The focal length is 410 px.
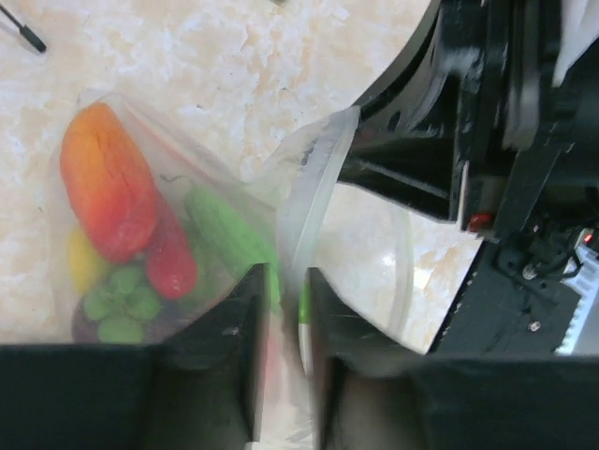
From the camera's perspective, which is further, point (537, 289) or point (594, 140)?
point (537, 289)

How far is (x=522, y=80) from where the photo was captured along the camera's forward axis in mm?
105

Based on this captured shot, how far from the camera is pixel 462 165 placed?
0.470ft

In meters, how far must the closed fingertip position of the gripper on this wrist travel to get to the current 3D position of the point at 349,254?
0.239

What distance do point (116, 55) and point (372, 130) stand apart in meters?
0.303

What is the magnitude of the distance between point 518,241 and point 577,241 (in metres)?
0.073

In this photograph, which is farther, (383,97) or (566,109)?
(383,97)

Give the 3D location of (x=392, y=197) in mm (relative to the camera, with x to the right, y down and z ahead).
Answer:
(45, -14, 200)

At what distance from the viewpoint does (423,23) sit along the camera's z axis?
0.146 metres

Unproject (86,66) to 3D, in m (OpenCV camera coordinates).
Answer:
(-0.192, -0.143, 0.354)

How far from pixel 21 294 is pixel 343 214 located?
286 millimetres

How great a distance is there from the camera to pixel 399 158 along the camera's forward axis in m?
0.177

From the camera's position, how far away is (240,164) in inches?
14.66

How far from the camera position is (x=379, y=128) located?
15.8cm

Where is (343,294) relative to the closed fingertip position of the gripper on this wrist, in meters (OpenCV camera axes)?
(0.047, 0.045, 0.227)

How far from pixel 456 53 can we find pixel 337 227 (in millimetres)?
278

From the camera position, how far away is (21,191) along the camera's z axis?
0.329 m

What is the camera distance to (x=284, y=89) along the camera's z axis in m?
0.390

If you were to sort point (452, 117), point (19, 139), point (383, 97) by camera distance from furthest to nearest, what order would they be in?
point (19, 139)
point (383, 97)
point (452, 117)

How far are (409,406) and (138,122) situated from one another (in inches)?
14.64

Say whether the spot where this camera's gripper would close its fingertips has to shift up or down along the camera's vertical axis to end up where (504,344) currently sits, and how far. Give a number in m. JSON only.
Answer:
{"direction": "down", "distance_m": 0.096}

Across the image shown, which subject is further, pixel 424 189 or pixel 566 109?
pixel 424 189

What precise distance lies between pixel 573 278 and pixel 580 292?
1.6 centimetres

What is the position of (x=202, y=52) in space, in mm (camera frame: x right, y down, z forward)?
(-92, -162, 378)

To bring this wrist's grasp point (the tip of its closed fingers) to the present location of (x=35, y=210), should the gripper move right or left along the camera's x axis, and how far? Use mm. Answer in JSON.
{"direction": "left", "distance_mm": 217}

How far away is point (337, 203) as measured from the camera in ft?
1.264

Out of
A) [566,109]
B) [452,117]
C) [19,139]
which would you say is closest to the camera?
[566,109]
